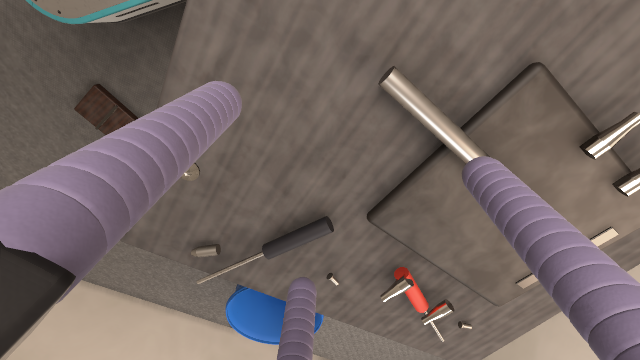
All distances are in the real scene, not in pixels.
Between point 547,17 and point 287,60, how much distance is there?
319 mm

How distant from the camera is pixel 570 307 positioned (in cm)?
6.8

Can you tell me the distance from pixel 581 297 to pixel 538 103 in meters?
0.397

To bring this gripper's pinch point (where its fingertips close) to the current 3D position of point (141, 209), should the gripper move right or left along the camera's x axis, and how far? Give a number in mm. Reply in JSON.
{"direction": "left", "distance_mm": 42}

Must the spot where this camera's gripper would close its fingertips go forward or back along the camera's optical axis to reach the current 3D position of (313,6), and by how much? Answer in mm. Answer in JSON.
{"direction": "forward", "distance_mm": 191}

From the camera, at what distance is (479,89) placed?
379 mm

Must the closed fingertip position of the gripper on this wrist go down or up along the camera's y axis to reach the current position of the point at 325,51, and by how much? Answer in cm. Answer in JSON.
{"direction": "up", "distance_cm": 17.1}

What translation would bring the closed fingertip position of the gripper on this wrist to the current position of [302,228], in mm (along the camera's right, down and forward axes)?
(-38, 77, 344)

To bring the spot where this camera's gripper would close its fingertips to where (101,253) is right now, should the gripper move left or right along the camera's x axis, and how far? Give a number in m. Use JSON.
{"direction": "left", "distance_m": 0.043}

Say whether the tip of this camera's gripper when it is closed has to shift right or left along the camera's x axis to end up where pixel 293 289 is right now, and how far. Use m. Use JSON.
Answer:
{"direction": "left", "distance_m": 0.023}

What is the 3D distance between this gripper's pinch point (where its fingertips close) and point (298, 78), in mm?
275

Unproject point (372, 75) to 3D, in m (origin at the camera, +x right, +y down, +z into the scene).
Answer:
(0.070, -0.138, 0.371)

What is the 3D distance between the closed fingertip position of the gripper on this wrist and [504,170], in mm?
73

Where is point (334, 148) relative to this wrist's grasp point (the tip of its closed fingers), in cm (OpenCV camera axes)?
(1.5, -5.5, 28.4)

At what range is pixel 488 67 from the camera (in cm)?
36.5

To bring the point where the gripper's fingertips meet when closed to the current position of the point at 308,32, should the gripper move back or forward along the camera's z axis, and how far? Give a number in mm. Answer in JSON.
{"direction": "forward", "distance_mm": 205}

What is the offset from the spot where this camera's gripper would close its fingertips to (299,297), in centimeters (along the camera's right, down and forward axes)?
(-1.9, 5.8, 1.3)

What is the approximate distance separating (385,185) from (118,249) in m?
1.715

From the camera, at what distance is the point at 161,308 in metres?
1.816

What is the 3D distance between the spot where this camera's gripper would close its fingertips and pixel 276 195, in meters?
0.339
